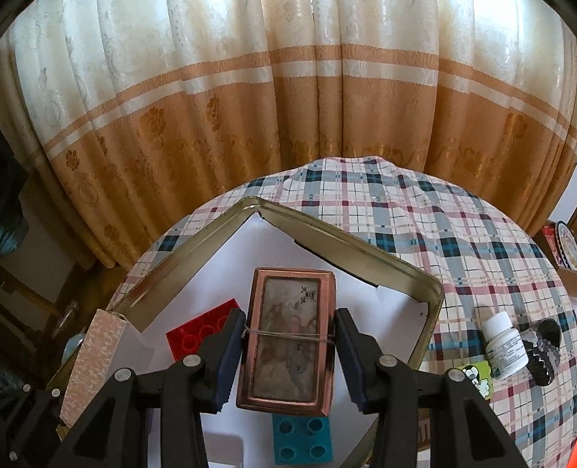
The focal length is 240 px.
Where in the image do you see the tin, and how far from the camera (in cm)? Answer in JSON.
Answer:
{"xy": [402, 265], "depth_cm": 16.4}

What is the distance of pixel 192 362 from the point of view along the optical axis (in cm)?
7.1

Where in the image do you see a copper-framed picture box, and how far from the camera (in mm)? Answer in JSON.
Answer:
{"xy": [289, 335], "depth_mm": 102}

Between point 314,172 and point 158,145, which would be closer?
point 314,172

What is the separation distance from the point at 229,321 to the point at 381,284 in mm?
141

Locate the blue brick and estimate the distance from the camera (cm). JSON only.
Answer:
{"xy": [303, 438], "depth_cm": 9.0}

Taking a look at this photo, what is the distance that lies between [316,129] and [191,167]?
37.6 cm

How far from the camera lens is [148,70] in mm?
399

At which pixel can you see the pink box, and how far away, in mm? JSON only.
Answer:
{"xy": [94, 358], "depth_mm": 84}

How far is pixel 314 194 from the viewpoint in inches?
11.37

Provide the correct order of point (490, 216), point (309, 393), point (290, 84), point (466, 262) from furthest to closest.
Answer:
point (290, 84)
point (490, 216)
point (466, 262)
point (309, 393)

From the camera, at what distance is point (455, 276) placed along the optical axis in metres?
0.197

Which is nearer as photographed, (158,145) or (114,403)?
(114,403)

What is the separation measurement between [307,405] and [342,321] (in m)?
0.042

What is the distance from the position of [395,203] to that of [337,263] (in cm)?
11.7

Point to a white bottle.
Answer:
[506,347]

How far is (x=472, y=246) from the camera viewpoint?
218 mm

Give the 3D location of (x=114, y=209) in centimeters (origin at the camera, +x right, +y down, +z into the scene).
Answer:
(-64.5, -10.4, 72.4)

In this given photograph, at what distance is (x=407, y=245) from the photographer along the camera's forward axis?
0.227m

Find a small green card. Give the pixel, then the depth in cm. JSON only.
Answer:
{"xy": [477, 374], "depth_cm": 10.9}

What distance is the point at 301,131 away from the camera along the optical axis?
1.568 feet

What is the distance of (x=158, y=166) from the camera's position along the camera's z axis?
0.556 metres

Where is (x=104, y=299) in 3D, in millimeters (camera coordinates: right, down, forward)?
(-887, 296, 879)
